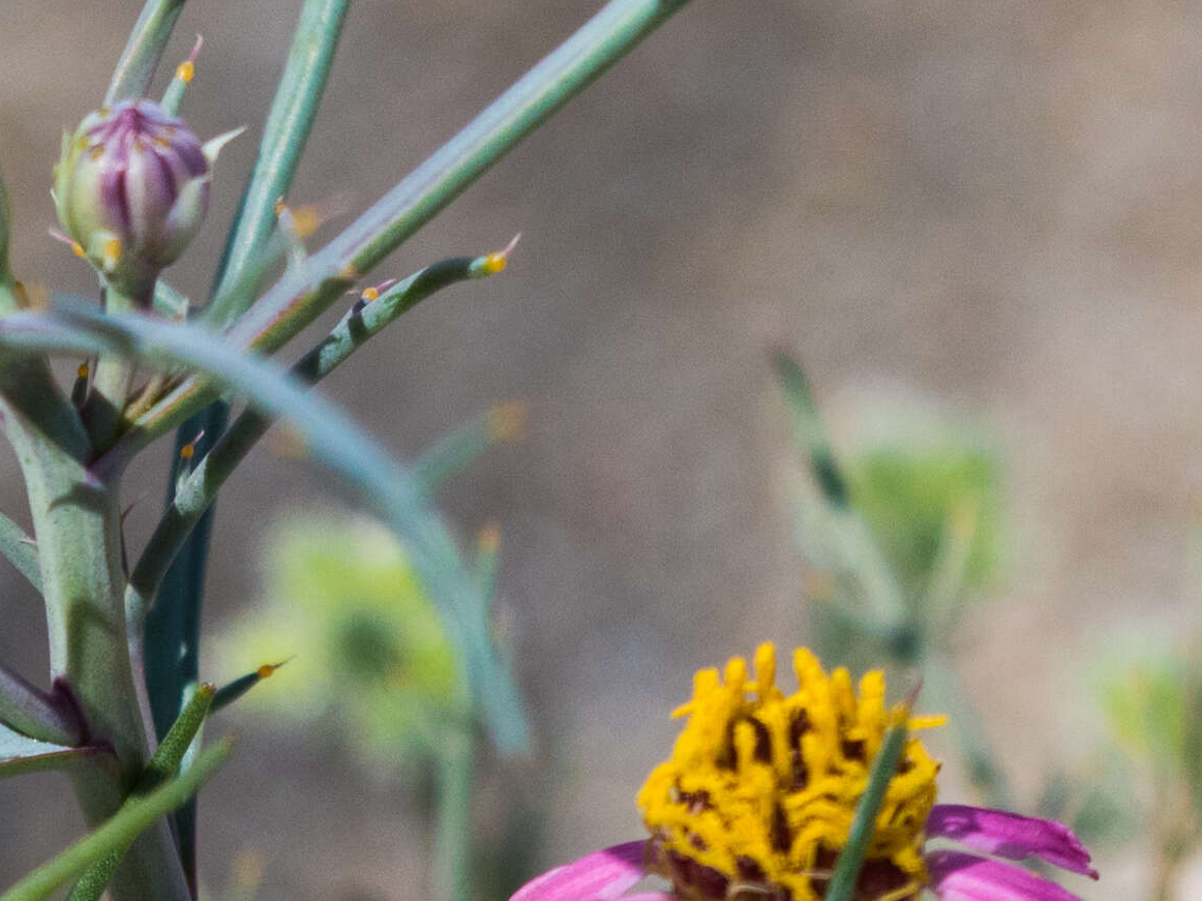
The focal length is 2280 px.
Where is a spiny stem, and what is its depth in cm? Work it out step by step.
Pixel: (257, 423)
Endpoints: (129, 571), (499, 253)
Size in pixels = sqrt((499 - 129)^2 + (571 - 253)^2) = 488 px
Actual size: about 1.6 cm
Depth = focal length * actual size / size in pixels = 2280 * 1.6 / 488 = 7.5 cm
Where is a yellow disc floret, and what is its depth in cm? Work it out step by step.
Pixel: (784, 791)
Endpoints: (644, 819), (934, 762)
Size in pixels = sqrt((934 - 644)^2 + (819 - 762)^2) = 296 px
Actual size: about 1.1 cm
Depth = focal length * actual size / size in pixels = 2280 * 1.1 / 296 = 8.5 cm
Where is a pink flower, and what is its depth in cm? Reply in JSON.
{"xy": [778, 874], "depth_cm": 8.5}
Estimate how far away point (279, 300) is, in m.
0.07
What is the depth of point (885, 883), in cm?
8.4
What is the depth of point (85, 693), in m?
0.07
